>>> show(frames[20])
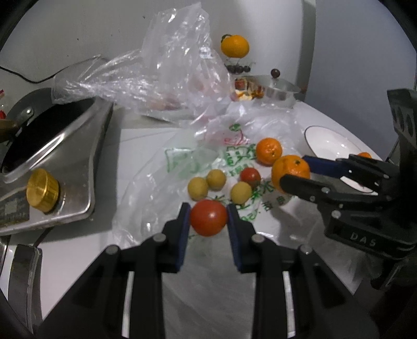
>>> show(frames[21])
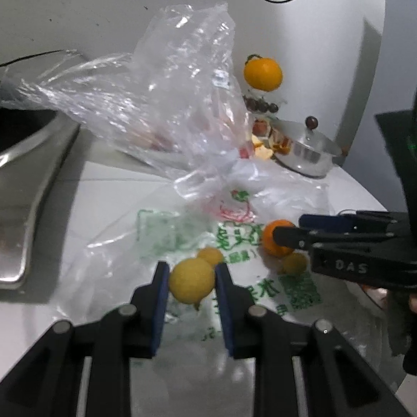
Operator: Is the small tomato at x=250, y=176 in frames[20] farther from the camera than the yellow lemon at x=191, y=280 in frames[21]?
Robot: yes
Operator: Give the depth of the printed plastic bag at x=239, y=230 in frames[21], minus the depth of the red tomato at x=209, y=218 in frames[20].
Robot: 145 millimeters
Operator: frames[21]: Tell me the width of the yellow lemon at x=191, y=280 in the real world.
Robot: 26 millimeters
